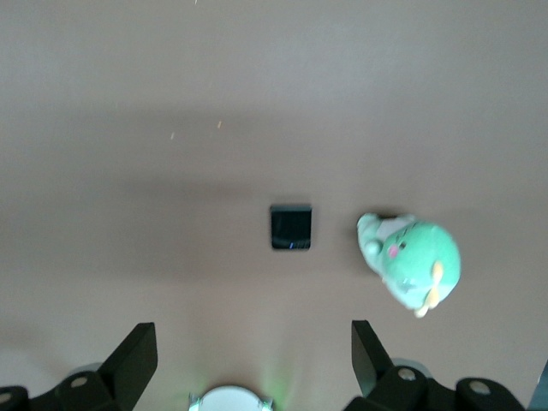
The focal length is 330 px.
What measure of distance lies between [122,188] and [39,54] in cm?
23.4

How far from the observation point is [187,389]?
0.732 m

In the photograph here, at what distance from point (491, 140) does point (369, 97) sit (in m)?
0.221

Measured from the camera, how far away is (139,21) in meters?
0.488

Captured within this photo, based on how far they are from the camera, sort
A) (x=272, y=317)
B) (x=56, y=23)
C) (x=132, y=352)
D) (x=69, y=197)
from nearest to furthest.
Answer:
(x=132, y=352), (x=56, y=23), (x=69, y=197), (x=272, y=317)

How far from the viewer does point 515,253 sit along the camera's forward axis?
614 millimetres

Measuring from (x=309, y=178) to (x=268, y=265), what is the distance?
0.183 meters

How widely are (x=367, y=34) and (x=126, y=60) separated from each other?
0.370m

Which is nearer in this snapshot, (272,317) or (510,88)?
(510,88)

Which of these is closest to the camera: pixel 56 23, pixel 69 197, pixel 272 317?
pixel 56 23

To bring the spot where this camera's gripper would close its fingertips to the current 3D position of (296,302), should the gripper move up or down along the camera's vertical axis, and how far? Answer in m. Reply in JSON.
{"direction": "down", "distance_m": 0.129}

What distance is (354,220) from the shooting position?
0.595m

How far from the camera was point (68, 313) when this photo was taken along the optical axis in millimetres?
664

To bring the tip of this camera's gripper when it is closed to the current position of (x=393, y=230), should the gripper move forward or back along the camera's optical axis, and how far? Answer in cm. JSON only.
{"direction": "forward", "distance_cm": 33.8}

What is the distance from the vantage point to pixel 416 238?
43.8cm

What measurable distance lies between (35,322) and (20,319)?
3.0 cm

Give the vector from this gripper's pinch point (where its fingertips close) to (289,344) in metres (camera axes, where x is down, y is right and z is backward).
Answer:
(0.227, 0.039, -0.525)

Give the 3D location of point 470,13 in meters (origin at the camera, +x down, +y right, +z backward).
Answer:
(-0.285, 0.286, -0.483)

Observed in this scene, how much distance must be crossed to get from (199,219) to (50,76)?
0.323 m

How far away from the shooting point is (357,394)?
73.6 cm

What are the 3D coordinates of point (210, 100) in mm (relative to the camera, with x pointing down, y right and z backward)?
(-169, -105, -526)

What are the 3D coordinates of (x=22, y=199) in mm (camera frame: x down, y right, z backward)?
(-12, -449, -582)

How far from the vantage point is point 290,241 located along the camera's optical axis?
597 millimetres

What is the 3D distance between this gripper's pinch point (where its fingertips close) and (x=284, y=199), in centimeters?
42.6

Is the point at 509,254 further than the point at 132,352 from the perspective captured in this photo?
Yes

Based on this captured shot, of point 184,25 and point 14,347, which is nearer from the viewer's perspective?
point 184,25

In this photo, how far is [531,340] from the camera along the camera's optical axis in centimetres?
68.3
